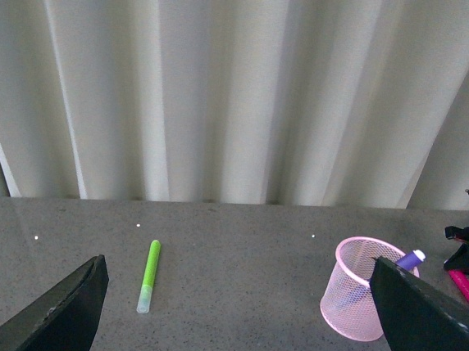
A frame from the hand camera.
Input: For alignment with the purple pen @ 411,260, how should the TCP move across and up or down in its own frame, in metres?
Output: Shift 0.221 m right and 0.171 m down.
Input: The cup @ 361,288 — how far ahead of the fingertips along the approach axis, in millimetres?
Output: About 183 mm along the axis.
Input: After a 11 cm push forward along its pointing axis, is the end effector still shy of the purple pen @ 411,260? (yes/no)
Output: Yes.
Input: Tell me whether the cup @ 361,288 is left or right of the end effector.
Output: Confirmed: right.
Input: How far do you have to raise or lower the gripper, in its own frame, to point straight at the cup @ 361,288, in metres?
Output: Go 0.192 m down.
